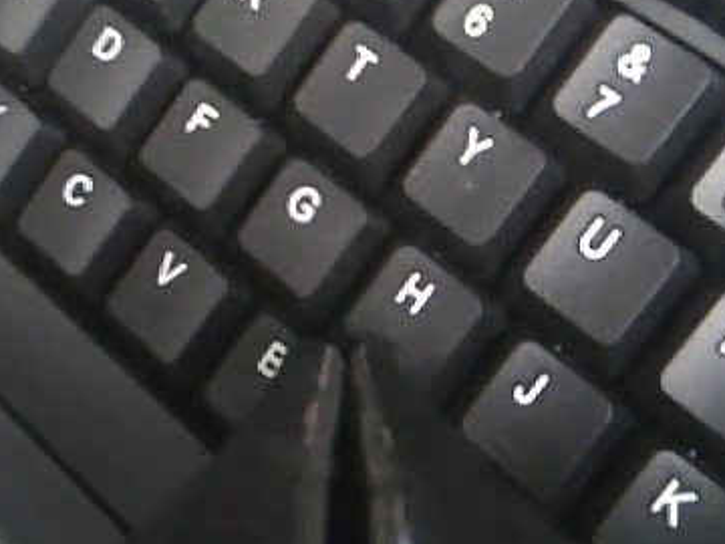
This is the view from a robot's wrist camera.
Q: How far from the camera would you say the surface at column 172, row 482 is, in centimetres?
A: Roughly 13.6 centimetres.
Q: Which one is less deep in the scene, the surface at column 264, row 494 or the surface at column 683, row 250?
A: Closer: the surface at column 264, row 494
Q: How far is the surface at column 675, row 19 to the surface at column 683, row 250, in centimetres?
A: ~2.8 centimetres
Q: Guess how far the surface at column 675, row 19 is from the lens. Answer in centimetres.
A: About 12.0 centimetres.
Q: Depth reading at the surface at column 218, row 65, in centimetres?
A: Its depth is about 13.6 centimetres.
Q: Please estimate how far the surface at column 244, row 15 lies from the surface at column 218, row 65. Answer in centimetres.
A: I get 0.8 centimetres.
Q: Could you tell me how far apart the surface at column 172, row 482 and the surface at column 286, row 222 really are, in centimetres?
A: Just about 3.8 centimetres.
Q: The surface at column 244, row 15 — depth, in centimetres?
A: Roughly 13.4 centimetres from the viewpoint.
